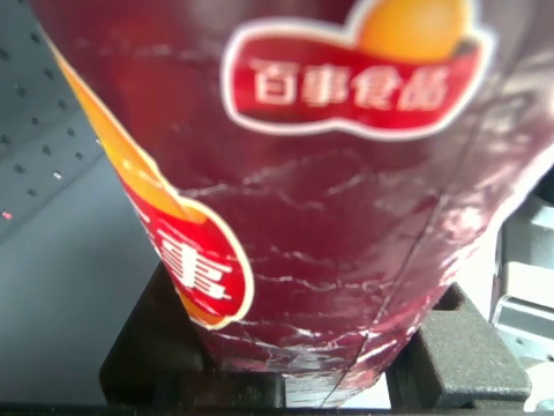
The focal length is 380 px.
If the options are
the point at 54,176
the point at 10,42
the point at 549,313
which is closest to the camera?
the point at 10,42

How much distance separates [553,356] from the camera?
1.315 ft

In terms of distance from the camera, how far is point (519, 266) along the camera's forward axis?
0.448 metres

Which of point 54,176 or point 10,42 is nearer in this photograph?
point 10,42

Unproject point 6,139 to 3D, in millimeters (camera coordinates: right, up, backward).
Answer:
(-173, 44, -232)

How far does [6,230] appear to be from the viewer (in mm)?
252

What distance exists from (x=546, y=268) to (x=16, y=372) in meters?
0.521

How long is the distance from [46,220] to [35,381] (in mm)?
116

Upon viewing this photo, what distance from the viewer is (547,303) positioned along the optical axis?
0.413m

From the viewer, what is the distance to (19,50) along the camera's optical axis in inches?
8.68

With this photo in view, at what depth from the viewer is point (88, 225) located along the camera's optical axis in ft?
0.897

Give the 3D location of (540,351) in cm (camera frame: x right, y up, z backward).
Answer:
(28.2, -15.4, -40.9)

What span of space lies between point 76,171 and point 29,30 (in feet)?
0.353

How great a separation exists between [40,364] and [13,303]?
47 millimetres

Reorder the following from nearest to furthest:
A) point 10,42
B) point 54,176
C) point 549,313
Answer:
point 10,42 < point 54,176 < point 549,313

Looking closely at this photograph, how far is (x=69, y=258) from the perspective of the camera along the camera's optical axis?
10.02 inches

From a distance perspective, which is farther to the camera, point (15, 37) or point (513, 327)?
point (513, 327)

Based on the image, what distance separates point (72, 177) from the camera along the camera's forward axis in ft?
0.962

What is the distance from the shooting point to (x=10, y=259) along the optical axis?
0.246 metres

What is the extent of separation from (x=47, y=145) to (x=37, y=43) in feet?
0.222

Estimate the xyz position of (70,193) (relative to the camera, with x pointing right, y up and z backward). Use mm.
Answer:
(-162, 11, -289)

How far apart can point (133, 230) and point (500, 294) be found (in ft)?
1.321

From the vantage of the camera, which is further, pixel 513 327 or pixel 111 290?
pixel 513 327
